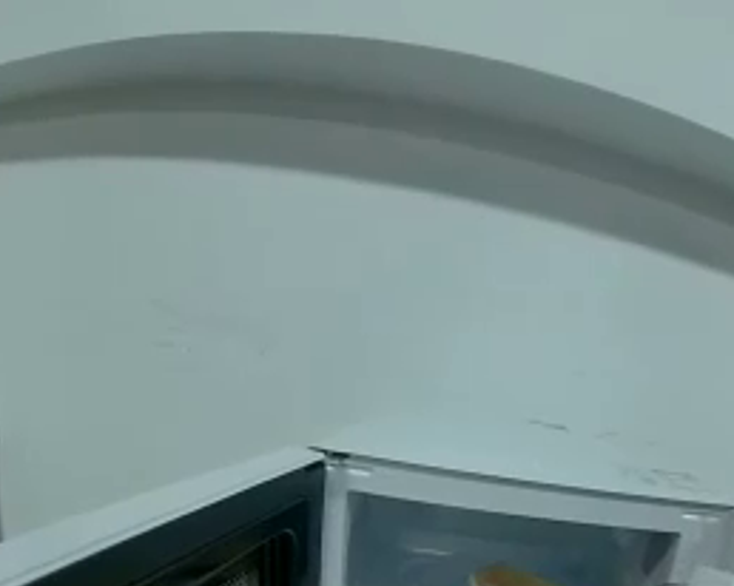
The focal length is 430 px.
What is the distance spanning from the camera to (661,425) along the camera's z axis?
1.868ft

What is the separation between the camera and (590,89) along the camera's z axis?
0.549 meters

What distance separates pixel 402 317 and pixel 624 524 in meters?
0.498

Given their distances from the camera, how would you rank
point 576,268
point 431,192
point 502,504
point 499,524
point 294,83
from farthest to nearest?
point 294,83 → point 431,192 → point 576,268 → point 499,524 → point 502,504

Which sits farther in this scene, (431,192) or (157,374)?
(157,374)

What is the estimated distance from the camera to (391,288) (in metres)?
0.723

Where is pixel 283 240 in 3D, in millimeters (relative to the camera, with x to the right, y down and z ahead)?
(-140, -88, 785)

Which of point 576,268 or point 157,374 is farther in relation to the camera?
point 157,374

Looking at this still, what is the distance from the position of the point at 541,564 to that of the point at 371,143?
721 millimetres

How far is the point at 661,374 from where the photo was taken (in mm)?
584

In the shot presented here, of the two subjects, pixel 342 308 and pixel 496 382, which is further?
pixel 342 308

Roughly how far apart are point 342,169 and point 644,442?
2.266 ft

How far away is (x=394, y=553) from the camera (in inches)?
20.28

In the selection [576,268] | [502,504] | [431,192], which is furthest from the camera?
[431,192]

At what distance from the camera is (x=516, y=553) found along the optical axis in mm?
495

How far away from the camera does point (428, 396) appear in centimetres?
68.2

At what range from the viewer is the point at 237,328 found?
786 millimetres

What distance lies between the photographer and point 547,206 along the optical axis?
677 mm

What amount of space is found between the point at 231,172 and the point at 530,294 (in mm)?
566

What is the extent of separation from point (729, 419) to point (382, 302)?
2.096ft

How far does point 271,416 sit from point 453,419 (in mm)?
310

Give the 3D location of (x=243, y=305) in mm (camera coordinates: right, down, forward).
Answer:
(-210, 17, 788)

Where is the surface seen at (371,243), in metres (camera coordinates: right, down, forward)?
(0.006, -0.081, 0.744)
